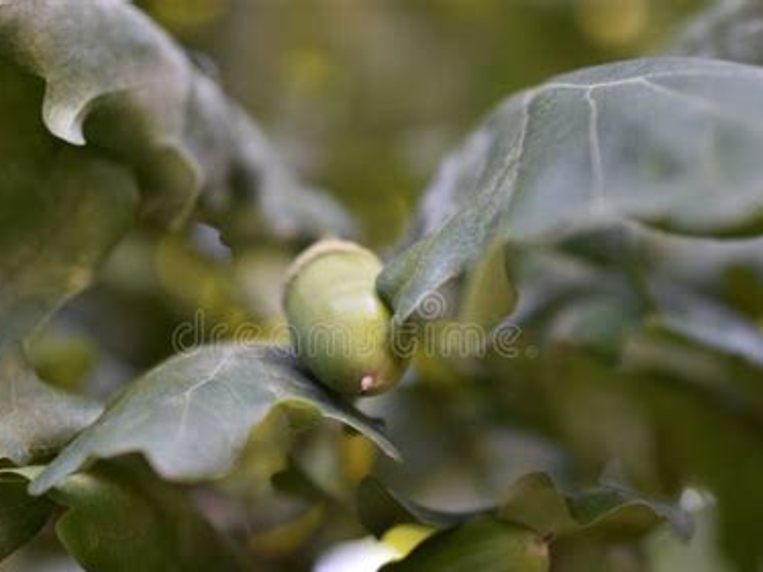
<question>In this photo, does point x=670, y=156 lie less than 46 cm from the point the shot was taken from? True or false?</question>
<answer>true</answer>
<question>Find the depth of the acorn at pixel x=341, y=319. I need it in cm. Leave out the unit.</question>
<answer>32</answer>
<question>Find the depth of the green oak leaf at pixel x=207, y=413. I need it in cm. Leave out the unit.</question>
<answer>30</answer>
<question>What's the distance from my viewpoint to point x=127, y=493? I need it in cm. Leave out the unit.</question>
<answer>32</answer>
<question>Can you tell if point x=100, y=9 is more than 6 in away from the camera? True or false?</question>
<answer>true</answer>
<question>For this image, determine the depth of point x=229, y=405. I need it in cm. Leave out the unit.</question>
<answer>30</answer>
